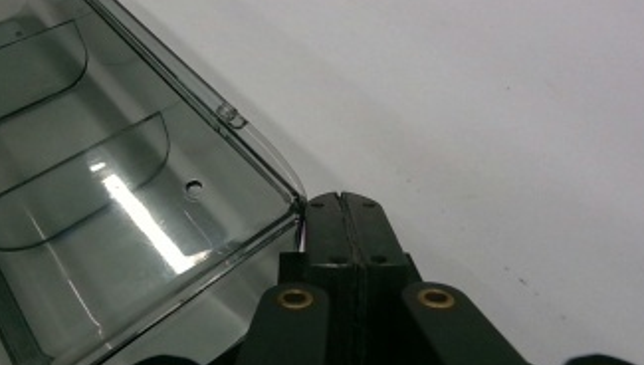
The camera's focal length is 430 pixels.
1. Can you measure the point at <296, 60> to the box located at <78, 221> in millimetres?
108 millimeters
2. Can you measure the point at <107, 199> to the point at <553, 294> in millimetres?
137 millimeters
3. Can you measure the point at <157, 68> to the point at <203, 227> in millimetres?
88 millimeters
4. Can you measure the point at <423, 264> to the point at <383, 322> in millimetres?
59 millimeters
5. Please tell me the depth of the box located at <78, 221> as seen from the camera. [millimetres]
120 millimeters
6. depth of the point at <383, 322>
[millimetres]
76 millimeters
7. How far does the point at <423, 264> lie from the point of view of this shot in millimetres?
131 millimeters
